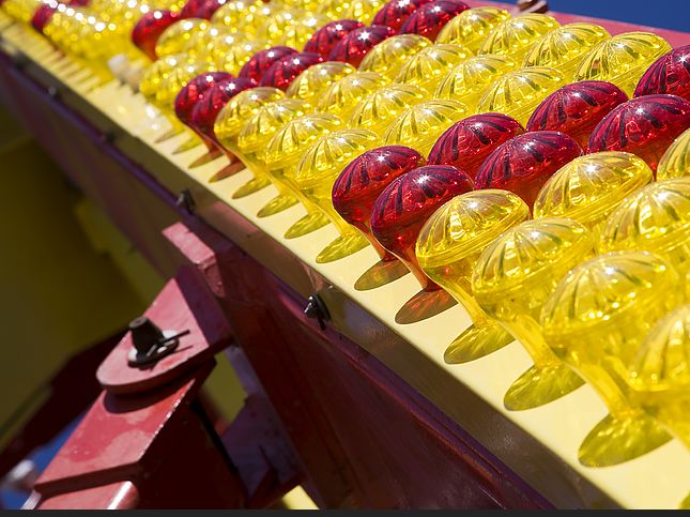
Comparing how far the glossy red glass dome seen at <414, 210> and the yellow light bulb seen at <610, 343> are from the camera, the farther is the glossy red glass dome.
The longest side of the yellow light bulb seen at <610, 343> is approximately 7.1 centimeters.
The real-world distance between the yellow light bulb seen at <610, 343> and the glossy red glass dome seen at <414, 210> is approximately 18.1 centimeters.
